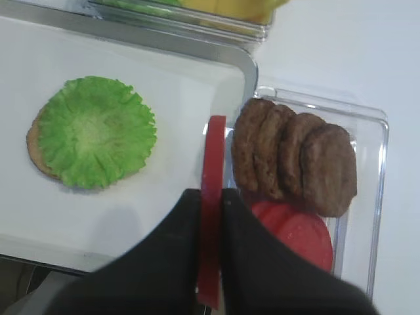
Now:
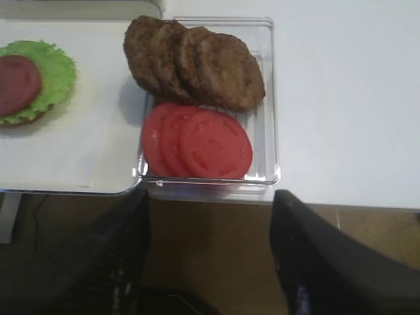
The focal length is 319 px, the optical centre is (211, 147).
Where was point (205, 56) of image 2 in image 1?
[315, 164]
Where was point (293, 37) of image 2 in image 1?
[393, 119]
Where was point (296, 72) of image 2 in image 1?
[388, 164]
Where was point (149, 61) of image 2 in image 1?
[253, 161]
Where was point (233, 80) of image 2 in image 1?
[333, 185]
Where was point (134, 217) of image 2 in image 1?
on the gripper
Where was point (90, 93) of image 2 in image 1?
[165, 151]
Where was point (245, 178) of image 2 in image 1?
hidden
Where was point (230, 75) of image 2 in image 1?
[331, 179]
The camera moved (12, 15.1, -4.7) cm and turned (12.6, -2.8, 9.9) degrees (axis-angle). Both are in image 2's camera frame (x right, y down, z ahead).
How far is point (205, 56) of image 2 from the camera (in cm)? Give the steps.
In image 1: (315, 164)
Lens distortion: small
Corrected for the turn = (315, 164) rotated by (-12.6, 2.8, -9.9) degrees = (344, 216)
Disparity in y = 216 - 56 = 160 px
Pixels from centre = 216 - 147 = 69 px
Depth = (focal length * move down - pixels from centre * move ahead) / disparity = (319 * 15.1 - 69 * (-4.7)) / 160 = (4816.9 - (-324.3)) / 160 = 5141.2 / 160 = 32.1 cm
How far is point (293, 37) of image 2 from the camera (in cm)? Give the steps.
In image 1: (393, 119)
Lens distortion: small
Corrected for the turn = (393, 119) rotated by (-12.6, 2.8, -9.9) degrees = (411, 156)
Disparity in y = 156 - 37 = 119 px
Pixels from centre = 156 - 147 = 9 px
Depth = (focal length * move down - pixels from centre * move ahead) / disparity = (319 * 15.1 - 9 * (-4.7)) / 119 = (4816.9 - (-42.3)) / 119 = 4859.2 / 119 = 40.8 cm
